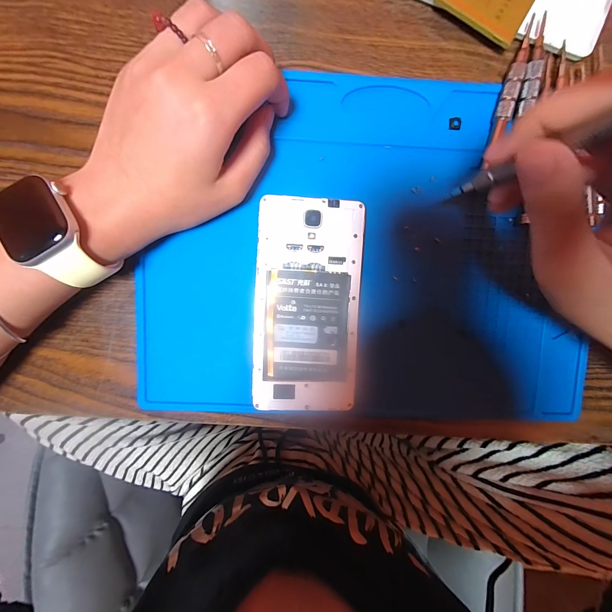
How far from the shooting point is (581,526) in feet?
0.749

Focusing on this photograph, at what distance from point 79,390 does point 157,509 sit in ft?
1.294

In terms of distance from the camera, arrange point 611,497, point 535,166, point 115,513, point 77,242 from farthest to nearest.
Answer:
point 115,513 > point 611,497 > point 77,242 > point 535,166

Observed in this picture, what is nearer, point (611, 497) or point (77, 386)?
point (77, 386)

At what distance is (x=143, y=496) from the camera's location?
453mm

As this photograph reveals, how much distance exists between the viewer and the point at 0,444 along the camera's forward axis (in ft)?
3.128

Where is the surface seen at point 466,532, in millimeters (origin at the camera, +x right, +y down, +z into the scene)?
(174, 246, 298)

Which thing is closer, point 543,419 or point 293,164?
point 293,164

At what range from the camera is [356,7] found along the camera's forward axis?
176mm

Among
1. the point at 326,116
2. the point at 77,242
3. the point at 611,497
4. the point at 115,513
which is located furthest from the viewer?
the point at 115,513

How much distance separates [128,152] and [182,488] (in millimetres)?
512

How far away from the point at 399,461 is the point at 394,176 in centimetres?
35.3

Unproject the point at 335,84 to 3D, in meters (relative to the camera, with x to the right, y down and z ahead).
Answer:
(0.019, -0.143, 0.177)

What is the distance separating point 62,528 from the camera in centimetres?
37.5

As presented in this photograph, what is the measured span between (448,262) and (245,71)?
0.164 meters

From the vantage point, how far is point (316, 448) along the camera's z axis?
1.400 ft

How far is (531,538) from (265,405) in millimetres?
284

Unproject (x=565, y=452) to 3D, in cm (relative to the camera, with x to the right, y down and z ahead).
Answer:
(24.2, 13.6, 25.5)

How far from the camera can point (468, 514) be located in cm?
29.1

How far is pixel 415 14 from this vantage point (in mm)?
178

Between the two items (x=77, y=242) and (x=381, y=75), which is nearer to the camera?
(x=77, y=242)

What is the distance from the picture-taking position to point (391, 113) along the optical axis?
0.181 m

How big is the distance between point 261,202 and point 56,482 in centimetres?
49.8
